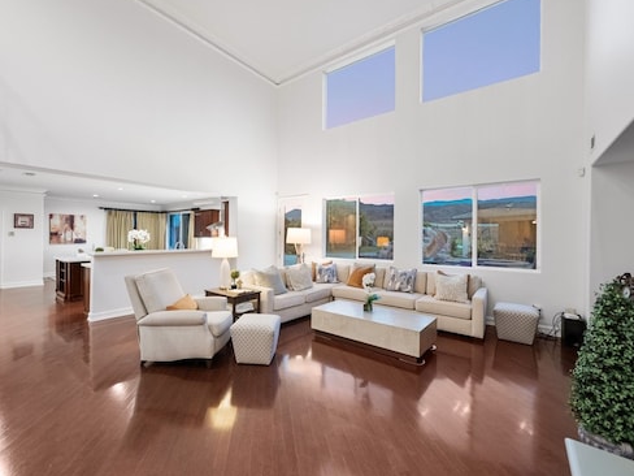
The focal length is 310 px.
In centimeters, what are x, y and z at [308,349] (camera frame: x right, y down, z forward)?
(-13, 134, 371)

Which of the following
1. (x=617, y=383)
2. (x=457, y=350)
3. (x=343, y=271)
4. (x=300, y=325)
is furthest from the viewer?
(x=343, y=271)

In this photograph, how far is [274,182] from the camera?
7.46 meters

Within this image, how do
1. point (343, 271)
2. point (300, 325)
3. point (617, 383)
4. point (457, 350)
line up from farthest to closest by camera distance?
point (343, 271) → point (300, 325) → point (457, 350) → point (617, 383)

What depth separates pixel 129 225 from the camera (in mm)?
9187

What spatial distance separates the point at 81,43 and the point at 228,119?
266 cm

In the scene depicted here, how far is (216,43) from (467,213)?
18.5 ft

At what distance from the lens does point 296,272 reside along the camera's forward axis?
5.28 m

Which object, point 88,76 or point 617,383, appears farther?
point 88,76

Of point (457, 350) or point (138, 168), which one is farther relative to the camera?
point (138, 168)

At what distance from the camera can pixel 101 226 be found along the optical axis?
8.75 m

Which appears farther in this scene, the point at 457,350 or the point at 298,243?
the point at 298,243

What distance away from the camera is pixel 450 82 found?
5370 millimetres

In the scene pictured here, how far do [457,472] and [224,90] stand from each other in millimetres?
6776

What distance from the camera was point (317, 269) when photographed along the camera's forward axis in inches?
241

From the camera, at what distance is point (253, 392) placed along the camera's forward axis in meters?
2.64

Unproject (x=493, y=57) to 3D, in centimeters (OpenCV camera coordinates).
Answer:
(270, -280, 509)

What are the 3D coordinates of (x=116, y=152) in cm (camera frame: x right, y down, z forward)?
(-314, -132, 454)

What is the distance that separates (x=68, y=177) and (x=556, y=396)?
6794 millimetres

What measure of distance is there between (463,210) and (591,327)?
11.2 feet

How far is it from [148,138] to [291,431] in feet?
16.1

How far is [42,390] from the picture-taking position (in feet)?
8.03

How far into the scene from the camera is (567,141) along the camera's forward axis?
14.7 feet
